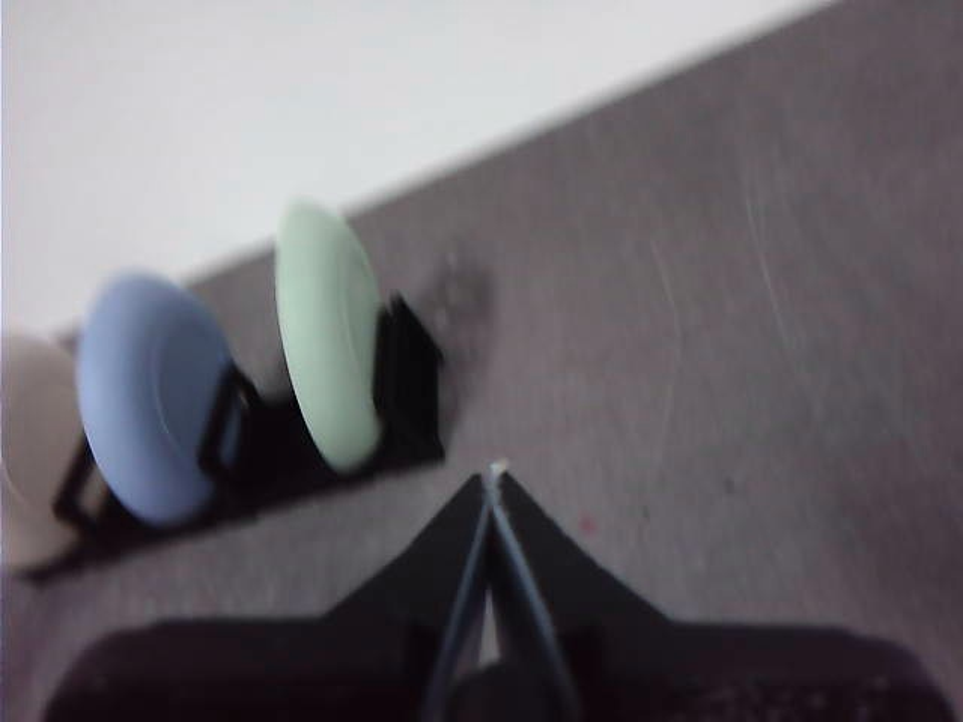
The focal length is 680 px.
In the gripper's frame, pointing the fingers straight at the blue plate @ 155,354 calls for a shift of 9.2 in to the left and 3.8 in down.
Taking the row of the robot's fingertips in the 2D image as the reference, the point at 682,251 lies above it.
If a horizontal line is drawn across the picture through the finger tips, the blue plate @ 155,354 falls above it.
